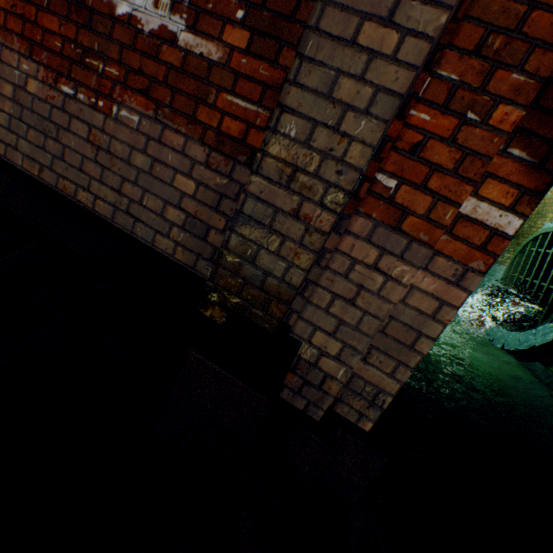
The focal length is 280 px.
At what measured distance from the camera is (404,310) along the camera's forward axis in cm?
137

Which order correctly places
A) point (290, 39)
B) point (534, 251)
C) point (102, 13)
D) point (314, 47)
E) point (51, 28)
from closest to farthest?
point (314, 47) → point (290, 39) → point (102, 13) → point (51, 28) → point (534, 251)

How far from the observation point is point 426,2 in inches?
36.5

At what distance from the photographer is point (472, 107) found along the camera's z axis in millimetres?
1025

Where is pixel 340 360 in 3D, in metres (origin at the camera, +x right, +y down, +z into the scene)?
(0.31, 0.41, 1.34)

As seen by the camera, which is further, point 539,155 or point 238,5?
point 238,5

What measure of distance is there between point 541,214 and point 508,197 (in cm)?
888

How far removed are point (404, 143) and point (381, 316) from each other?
728 millimetres

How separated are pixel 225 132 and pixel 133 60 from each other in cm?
67

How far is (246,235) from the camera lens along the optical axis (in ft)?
4.18

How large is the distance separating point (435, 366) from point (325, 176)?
489 centimetres

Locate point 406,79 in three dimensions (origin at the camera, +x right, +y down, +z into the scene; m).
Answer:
(0.46, -0.70, 0.99)

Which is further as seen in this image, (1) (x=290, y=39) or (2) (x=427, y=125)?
(1) (x=290, y=39)

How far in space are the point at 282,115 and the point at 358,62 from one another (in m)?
0.33

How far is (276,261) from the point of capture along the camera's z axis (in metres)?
1.26

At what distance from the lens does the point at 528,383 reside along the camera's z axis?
511 centimetres

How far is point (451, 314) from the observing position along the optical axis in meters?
1.31

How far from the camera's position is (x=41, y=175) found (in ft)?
5.91

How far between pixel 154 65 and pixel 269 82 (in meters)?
0.65

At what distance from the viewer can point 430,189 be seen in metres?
1.11

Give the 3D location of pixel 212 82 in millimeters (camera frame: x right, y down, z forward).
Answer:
(-321, -969, 1381)

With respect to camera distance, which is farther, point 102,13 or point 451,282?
point 102,13

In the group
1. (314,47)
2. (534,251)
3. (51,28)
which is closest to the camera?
(314,47)
